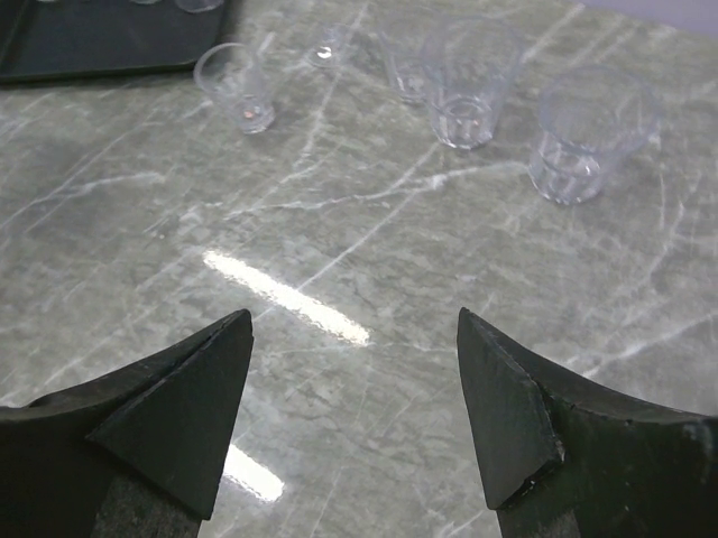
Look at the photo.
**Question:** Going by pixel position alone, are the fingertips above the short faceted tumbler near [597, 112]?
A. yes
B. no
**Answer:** B

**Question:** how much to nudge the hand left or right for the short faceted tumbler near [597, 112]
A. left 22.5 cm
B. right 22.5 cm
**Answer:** B

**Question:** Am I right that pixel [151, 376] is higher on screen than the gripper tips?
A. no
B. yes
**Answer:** A

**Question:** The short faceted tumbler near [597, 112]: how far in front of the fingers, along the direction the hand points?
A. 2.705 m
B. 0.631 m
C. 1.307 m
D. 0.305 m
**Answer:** D

